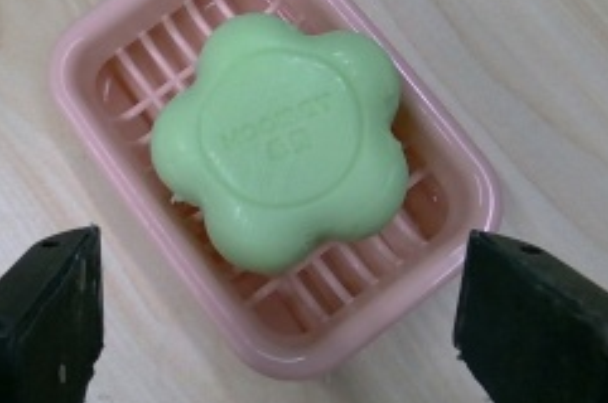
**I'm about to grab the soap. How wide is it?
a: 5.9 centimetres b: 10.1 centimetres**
a

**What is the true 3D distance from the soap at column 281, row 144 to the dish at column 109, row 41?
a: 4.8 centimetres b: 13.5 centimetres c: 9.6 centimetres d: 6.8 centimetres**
d

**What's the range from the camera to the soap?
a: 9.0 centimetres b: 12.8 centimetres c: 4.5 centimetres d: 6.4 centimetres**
b

